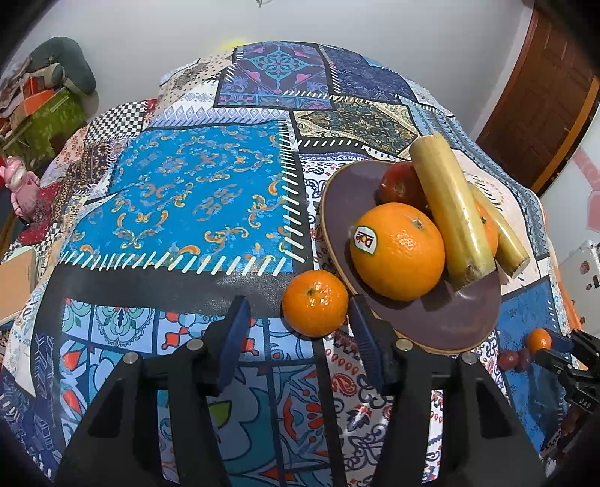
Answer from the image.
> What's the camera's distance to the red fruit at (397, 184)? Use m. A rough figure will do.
0.18
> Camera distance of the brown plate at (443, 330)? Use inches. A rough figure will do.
5
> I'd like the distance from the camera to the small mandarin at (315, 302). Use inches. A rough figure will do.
5
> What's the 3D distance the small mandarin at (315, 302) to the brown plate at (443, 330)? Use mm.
103
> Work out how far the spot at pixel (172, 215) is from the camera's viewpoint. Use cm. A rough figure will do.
16
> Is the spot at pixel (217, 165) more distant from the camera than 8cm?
Yes.
